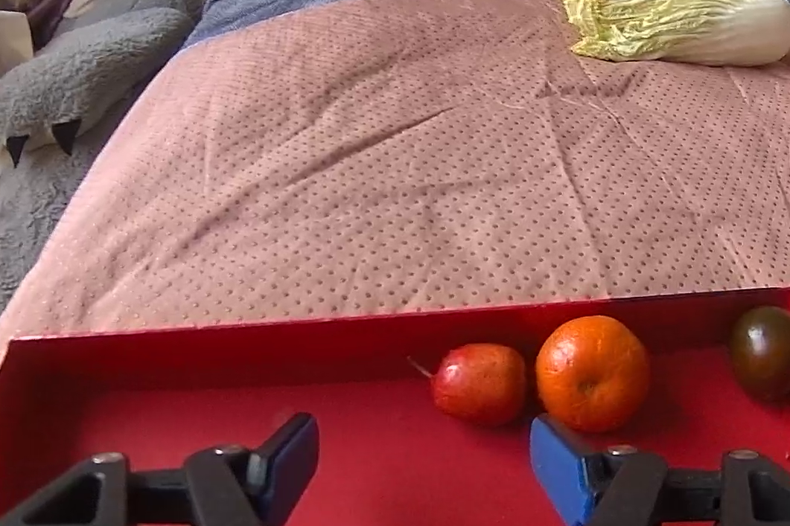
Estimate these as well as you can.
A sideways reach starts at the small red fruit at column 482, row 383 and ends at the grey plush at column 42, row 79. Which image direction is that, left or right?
left
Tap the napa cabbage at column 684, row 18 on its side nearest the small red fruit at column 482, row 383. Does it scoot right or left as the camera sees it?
right
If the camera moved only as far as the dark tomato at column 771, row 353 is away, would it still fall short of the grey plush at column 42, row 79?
yes
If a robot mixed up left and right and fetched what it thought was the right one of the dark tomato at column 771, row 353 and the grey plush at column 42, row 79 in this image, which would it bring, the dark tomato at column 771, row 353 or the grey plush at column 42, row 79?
the grey plush
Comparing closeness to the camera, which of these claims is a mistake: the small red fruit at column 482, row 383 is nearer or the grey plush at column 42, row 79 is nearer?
the grey plush is nearer
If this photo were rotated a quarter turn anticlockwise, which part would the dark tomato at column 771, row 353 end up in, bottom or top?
top
